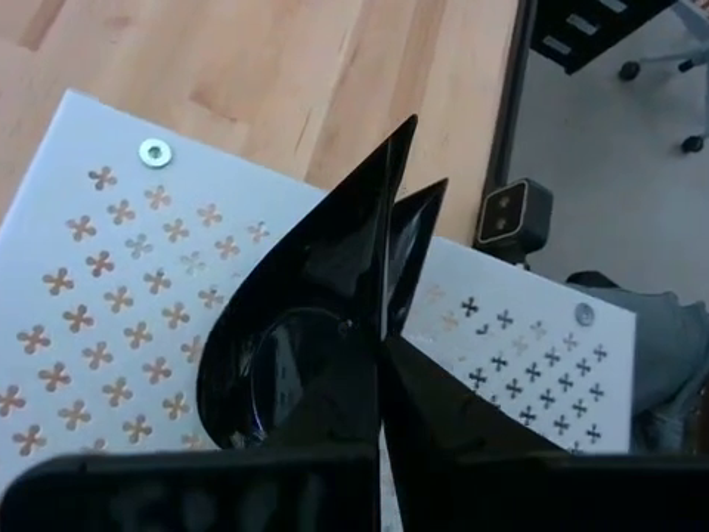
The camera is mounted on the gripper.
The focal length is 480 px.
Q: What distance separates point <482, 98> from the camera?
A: 16.1in
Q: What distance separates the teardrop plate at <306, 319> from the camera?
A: 4.6in
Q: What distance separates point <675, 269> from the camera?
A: 67.4in
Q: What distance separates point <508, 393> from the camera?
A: 6.8in
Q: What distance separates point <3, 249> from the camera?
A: 4.8in
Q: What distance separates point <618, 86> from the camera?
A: 71.8in
